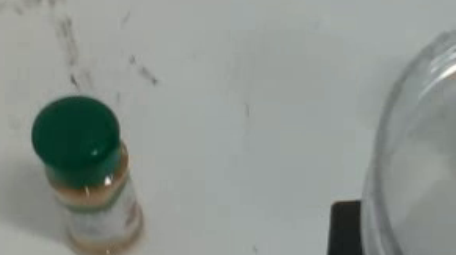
To pick up the green cap at (x=76, y=133), how wide is it across? I need it in centimetres.
3.6
i need the depth for the green cap at (x=76, y=133)
I need it in centimetres.
40.7
